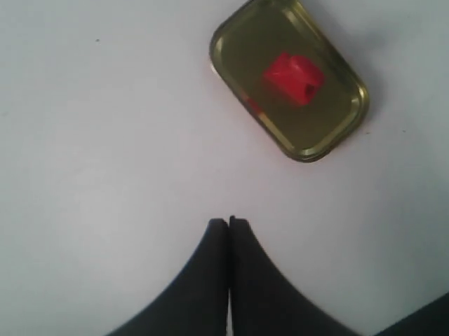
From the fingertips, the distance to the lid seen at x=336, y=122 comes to 20.3 cm.
